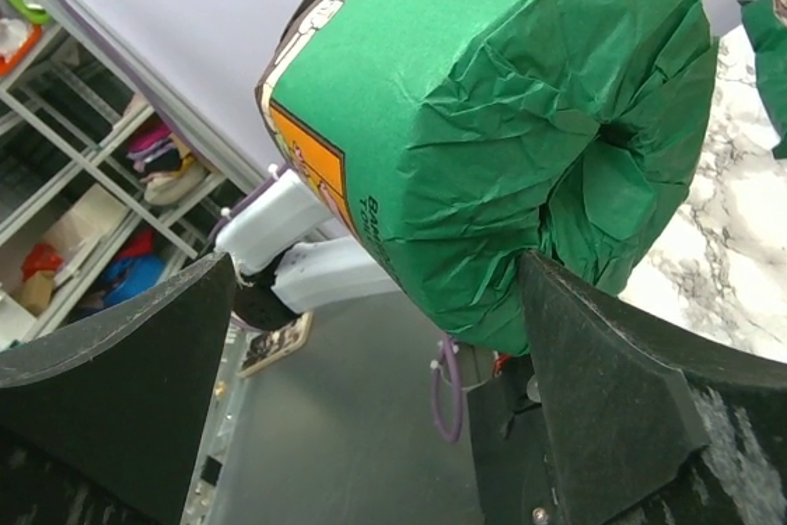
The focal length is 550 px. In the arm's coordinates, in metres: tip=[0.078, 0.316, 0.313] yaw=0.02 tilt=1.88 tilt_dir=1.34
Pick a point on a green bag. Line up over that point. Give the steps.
Green bag: at (486, 101)
Spot straight below the gripper: (373, 267)
Error right in the image ≈ 0.051 m
Error up in the image ≈ -0.011 m, after correcting for the viewing angle (in raw pixels, the point is above the landing spot)
Image right, in the arm's axes = (cos(yaw), sin(yaw)) = (cos(0.02), sin(0.02)) = (1.000, 0.020)
Image up, in the arm's axes = (-sin(yaw), cos(yaw)) = (-0.020, 1.000)
Move = error right × image right + error up × image up = 0.051 × (1.000, 0.020) + (-0.011) × (-0.020, 1.000) = (0.051, -0.010) m
New position = tip + move = (0.078, 0.316) + (0.051, -0.010) = (0.129, 0.306) m
Length of the move = √(0.051² + (-0.010)²) = 0.052 m
Lined up to begin with (within 0.02 m)? 0.052 ≥ 0.02, so no
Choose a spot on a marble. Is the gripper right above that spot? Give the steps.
Marble: at (742, 269)
Spot straight below the gripper: (373, 267)
Error right in the image ≈ 0.116 m
Error up in the image ≈ 0.222 m
Image right, in the arm's axes = (cos(yaw), sin(yaw)) = (cos(0.02), sin(0.02)) = (1.000, 0.020)
Image up, in the arm's axes = (-sin(yaw), cos(yaw)) = (-0.020, 1.000)
Move = error right × image right + error up × image up = 0.116 × (1.000, 0.020) + 0.222 × (-0.020, 1.000) = (0.112, 0.224) m
New position = tip + move = (0.078, 0.316) + (0.112, 0.224) = (0.190, 0.540) m
Length of the move = √(0.112² + 0.224²) = 0.250 m
Lined up (within 0.02 m)? 0.250 ≥ 0.02, so no
